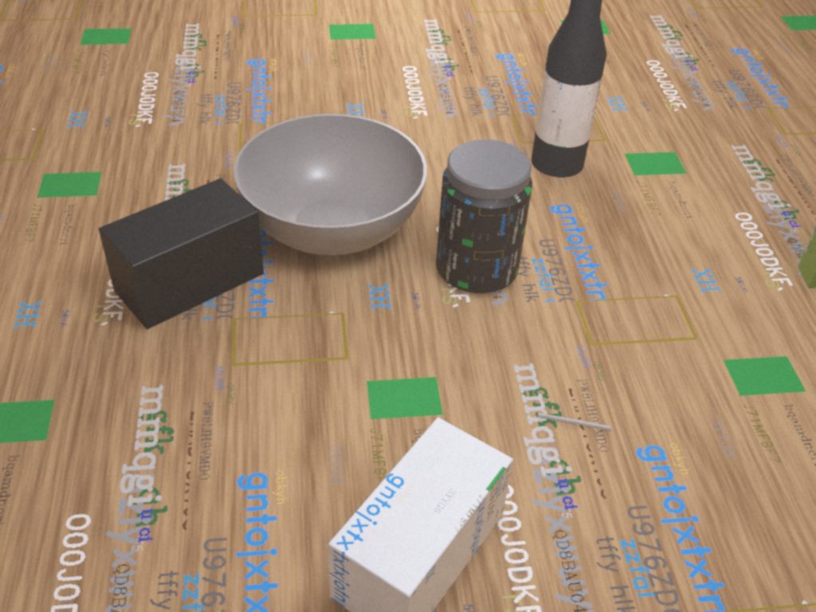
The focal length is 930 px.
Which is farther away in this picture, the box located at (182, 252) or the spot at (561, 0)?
It's the spot at (561, 0).
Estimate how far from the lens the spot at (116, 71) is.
About 115.5 centimetres.
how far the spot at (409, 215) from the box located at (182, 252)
~21.8 centimetres
